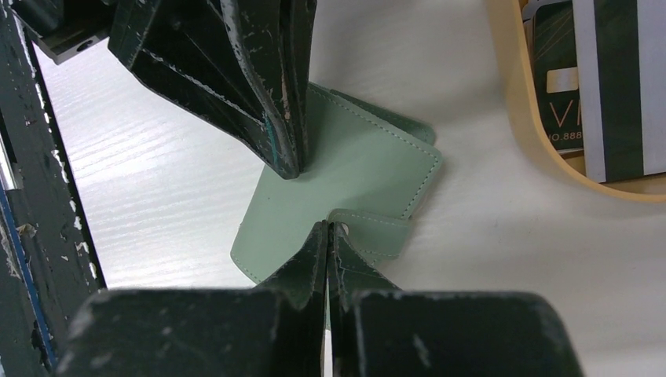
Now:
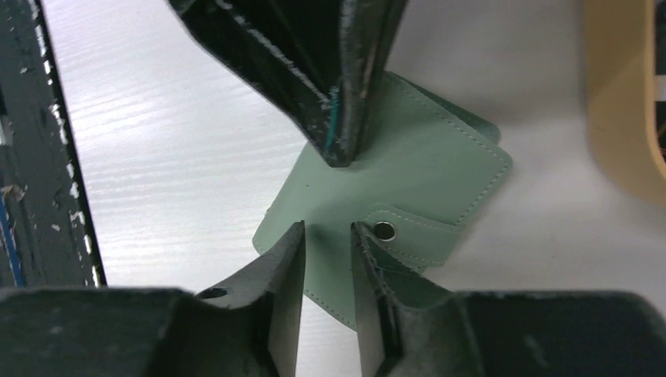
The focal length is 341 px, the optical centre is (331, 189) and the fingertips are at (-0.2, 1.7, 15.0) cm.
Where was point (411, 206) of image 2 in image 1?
[360, 205]
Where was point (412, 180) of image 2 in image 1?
[357, 183]
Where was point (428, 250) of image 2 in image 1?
[383, 245]
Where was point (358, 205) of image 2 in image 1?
[315, 211]
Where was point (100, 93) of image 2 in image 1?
[92, 135]
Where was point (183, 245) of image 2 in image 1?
[174, 263]
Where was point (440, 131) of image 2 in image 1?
[376, 137]
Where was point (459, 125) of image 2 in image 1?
[390, 129]
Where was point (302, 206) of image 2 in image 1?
[268, 218]
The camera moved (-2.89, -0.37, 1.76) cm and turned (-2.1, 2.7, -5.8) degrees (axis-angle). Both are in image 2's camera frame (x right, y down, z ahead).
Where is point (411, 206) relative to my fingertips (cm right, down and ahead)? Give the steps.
In image 1: (360, 205)
Lens distortion: small
Corrected for the turn = (360, 205) rotated by (2.1, -2.7, 5.8) degrees = (343, 195)
Disparity in x = 343 - 411 = -68 px
Pixels from centre = 343 - 331 = 12 px
Depth = (focal length * move right - pixels from centre * move ahead) / disparity = (341 * (-2.89) - 12 * 1.76) / (-68) = (-985.49 - 21.12) / (-68) = -1006.61 / (-68) = 14.8 cm
Right of the camera = (x - centre x) * depth / focal length = (411 - 331) * 14.8 / 341 = 3.5 cm
Down from the camera = (y - centre y) * depth / focal length = (206 - 189) * 14.8 / 341 = 0.7 cm
Offset = (right, down, depth) - fingertips = (3.5, 0.7, 14.8) - (-0.2, 1.7, 15.0) = (3.7, -1.0, -0.2) cm
Between the fingers? maybe
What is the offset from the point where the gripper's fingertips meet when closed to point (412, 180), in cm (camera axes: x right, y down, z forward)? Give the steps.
In image 1: (357, 183)
Lens distortion: small
Corrected for the turn = (357, 183) rotated by (2.1, -2.7, 5.8) degrees = (342, 172)
Disparity in x = 342 - 412 = -70 px
Pixels from centre = 342 - 331 = 11 px
Depth = (focal length * move right - pixels from centre * move ahead) / disparity = (341 * (-2.89) - 11 * 1.76) / (-70) = (-985.49 - 19.36) / (-70) = -1004.85 / (-70) = 14.4 cm
Right of the camera = (x - centre x) * depth / focal length = (412 - 331) * 14.4 / 341 = 3.4 cm
Down from the camera = (y - centre y) * depth / focal length = (180 - 189) * 14.4 / 341 = -0.4 cm
Offset = (right, down, depth) - fingertips = (3.4, -0.4, 14.4) - (-0.2, 1.7, 15.0) = (3.6, -2.1, -0.6) cm
Between the fingers? no
